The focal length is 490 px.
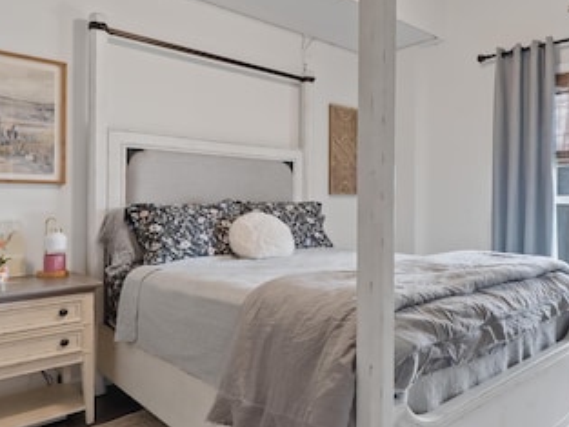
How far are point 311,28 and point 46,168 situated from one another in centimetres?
209

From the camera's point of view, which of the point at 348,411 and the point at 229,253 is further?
the point at 229,253

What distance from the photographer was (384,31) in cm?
123

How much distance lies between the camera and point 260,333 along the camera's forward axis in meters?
1.55

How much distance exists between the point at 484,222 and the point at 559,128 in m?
0.91

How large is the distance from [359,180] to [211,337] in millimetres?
906

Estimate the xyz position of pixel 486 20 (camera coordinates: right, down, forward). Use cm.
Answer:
(159, -151, 359)

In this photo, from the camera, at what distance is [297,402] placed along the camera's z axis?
1.37 m

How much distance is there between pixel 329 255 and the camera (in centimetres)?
291

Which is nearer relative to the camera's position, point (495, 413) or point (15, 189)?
point (495, 413)

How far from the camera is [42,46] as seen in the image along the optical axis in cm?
284

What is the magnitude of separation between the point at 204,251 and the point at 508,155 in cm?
220

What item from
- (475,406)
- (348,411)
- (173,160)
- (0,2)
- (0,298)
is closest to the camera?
(348,411)

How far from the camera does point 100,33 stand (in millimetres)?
2871

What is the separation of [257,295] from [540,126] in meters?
2.52

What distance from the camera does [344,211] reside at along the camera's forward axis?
4.11m

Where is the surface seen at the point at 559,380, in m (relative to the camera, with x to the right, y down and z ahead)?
(1.18, 0.72, 1.94)

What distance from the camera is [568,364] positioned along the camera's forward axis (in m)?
2.00

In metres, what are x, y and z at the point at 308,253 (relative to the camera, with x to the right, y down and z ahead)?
(0.17, 0.25, 3.04)

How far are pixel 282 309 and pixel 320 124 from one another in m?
2.65

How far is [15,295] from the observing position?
2.29 metres

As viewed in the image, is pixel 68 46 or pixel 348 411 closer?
pixel 348 411

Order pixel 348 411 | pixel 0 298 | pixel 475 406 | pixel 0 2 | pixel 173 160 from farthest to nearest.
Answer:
1. pixel 173 160
2. pixel 0 2
3. pixel 0 298
4. pixel 475 406
5. pixel 348 411
